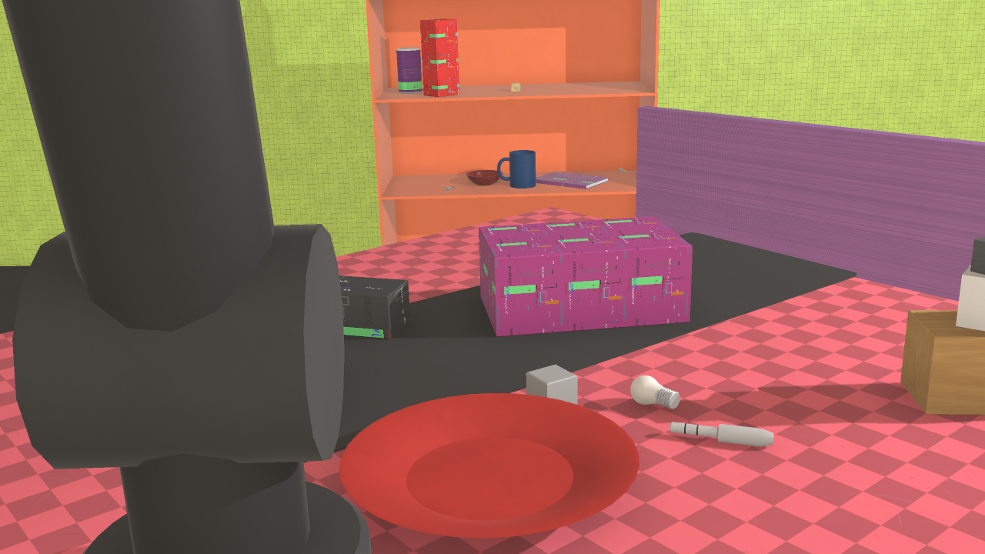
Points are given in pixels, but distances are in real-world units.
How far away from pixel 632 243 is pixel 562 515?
0.34 meters

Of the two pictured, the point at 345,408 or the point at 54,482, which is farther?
the point at 345,408

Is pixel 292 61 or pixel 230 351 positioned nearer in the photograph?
pixel 230 351

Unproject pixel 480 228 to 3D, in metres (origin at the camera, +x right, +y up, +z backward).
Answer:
(-0.010, 0.042, -0.841)

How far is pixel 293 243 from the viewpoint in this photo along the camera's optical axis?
0.38 meters

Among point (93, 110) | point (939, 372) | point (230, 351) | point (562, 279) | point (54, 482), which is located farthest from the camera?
point (562, 279)

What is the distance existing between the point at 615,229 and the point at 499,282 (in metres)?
0.13

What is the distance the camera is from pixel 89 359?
359 mm

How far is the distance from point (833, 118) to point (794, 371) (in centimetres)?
334.4

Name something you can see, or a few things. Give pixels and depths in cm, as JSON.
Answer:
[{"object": "bulb", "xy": [653, 392], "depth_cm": 63.4}, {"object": "cube", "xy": [552, 383], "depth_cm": 62.7}]

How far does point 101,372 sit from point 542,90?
2.37 metres

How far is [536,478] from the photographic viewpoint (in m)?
0.55

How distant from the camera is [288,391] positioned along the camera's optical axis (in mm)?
361

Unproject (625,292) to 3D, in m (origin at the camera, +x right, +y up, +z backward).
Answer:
(0.107, -0.012, -0.776)

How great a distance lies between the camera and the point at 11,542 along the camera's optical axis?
0.51 meters

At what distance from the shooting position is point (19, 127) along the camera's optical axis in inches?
150.66

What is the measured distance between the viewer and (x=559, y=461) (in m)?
0.57

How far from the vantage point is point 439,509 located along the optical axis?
52.0cm
